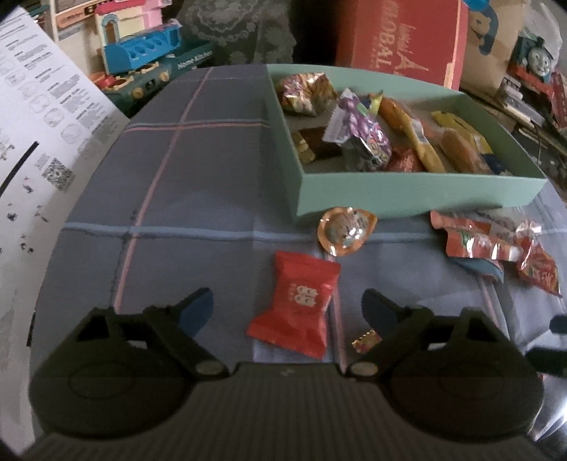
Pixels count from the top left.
distance from camera to the small gold-edged candy at pixel (365, 339) ... 15.6 cm
lens-to-surface at (242, 301) distance ... 17.6 cm
the green box at pixel (408, 193)-the red snack packet at pixel (297, 306) closer to camera ... the red snack packet
the round orange-rimmed snack at pixel (346, 231) camera distance ... 20.2 cm
depth excess of the red carton at pixel (400, 39) over the surface at (219, 323) ... 31.5 cm
distance the small gold-edged candy at pixel (365, 339) to the round orange-rimmed snack at pixel (346, 231) ... 8.4 cm
the blue-grey checked cloth at pixel (198, 199) depth (from camera) ... 23.0 cm
